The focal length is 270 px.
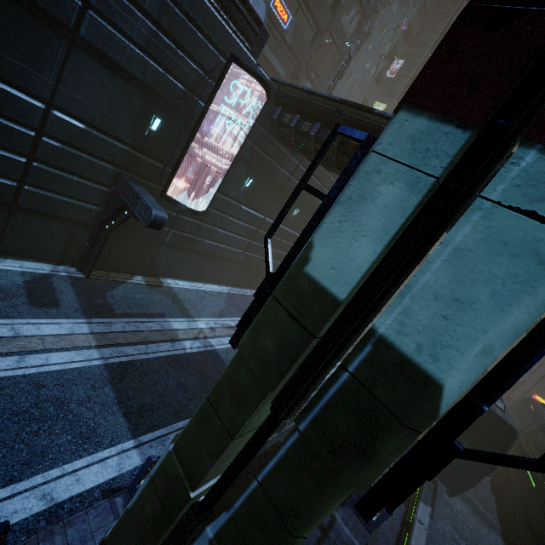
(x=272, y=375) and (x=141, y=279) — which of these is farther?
(x=141, y=279)

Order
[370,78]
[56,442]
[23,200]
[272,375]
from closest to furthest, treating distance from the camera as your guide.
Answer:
[272,375] < [56,442] < [23,200] < [370,78]

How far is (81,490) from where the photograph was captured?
6.06 m

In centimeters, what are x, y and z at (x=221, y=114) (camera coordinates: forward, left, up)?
(1257, 234, 729)

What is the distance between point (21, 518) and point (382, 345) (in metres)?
7.59

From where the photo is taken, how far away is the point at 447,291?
2.40 metres

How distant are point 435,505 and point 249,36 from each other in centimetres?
2462

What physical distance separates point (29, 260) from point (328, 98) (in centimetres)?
1411

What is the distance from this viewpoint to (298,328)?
3.18m

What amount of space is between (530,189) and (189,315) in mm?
14115

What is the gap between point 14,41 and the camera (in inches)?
305

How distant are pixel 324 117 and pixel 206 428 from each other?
12.4m

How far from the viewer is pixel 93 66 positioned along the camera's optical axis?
9078 millimetres

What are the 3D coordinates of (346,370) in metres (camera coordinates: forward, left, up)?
(2.81, -0.76, -1.01)

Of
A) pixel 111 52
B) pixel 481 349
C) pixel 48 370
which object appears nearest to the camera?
pixel 481 349

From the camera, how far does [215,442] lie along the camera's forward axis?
3713 millimetres

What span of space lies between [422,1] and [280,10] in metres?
25.3

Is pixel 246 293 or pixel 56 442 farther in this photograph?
pixel 246 293

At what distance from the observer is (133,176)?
1162cm

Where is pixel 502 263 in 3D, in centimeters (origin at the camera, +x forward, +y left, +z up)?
(221, -187, 7)

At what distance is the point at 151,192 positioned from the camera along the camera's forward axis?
495 inches

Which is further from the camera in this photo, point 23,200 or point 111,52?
point 23,200

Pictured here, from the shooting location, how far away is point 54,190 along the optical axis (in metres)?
10.2
